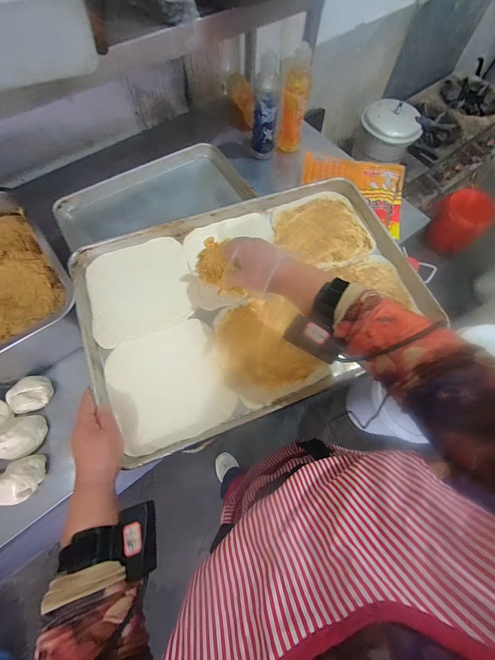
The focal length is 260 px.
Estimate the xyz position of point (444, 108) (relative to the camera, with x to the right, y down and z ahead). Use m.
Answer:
(1.163, -1.300, 1.533)

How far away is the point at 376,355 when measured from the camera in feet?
0.94

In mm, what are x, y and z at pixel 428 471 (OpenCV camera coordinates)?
(152, 120, 213)

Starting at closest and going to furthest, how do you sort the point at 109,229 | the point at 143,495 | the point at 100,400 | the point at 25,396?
the point at 100,400 < the point at 25,396 < the point at 109,229 < the point at 143,495

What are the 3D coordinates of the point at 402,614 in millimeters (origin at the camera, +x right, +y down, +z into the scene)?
(88, 162, 143)

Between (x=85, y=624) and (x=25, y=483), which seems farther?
(x=25, y=483)

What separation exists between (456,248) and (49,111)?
2.00m

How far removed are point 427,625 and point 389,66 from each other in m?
1.96

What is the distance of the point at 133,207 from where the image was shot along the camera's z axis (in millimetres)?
599

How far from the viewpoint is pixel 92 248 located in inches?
19.40

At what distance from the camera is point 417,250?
1771mm

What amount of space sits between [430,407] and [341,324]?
0.12 metres

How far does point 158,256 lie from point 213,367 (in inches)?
9.72

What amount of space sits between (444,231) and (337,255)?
151.8cm

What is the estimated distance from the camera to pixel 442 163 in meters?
1.51

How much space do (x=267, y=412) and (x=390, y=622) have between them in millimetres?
259

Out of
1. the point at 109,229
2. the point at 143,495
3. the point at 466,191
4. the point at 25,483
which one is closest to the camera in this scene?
the point at 25,483

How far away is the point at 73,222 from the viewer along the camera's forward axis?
58.0 centimetres

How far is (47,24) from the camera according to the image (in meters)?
0.37

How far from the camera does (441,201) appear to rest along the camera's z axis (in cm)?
147.1

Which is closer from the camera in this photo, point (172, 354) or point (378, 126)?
point (172, 354)

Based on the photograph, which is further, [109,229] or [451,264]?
[451,264]

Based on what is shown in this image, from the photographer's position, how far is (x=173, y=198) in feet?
2.01
